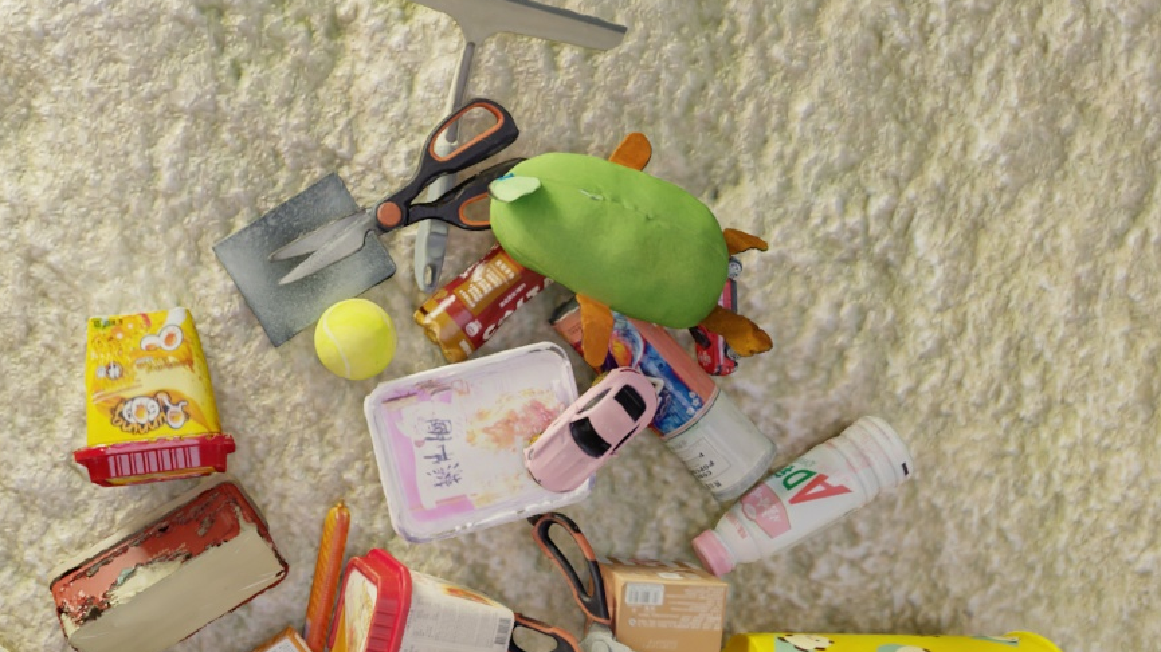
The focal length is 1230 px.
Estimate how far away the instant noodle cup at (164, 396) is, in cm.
95.1
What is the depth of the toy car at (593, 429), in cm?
98.8
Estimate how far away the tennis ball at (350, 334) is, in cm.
99.1
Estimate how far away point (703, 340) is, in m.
1.026
